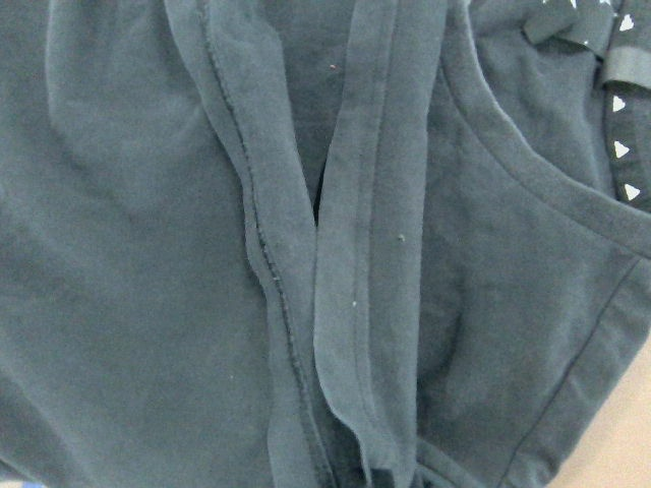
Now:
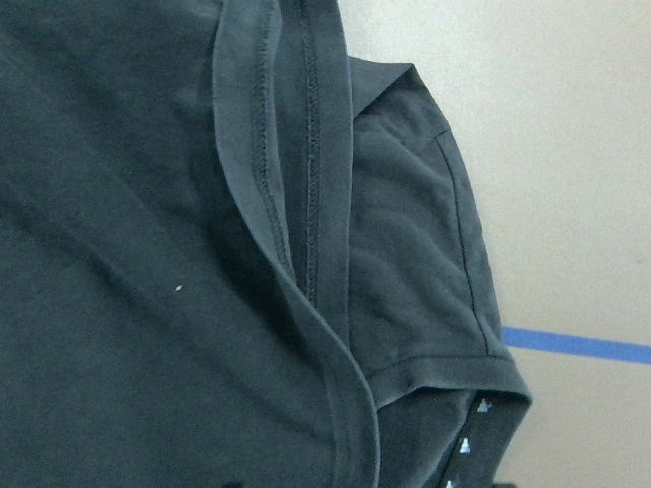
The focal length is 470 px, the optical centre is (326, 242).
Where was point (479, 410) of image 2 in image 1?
out of view
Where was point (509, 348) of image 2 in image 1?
out of view
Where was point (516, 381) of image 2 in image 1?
out of view
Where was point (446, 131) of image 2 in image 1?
out of view
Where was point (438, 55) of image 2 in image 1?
out of view
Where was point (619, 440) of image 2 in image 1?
out of view
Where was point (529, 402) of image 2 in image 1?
out of view
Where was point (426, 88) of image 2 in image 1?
out of view
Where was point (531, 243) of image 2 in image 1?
out of view
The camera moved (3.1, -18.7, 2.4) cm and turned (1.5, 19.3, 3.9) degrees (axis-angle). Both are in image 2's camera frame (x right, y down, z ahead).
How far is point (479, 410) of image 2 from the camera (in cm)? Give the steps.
Match in image 1: out of view, so can't triangulate
Depth by eye ≈ 22.6 cm
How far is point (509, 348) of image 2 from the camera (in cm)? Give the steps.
Match in image 1: out of view, so can't triangulate
Depth by eye ≈ 23.9 cm
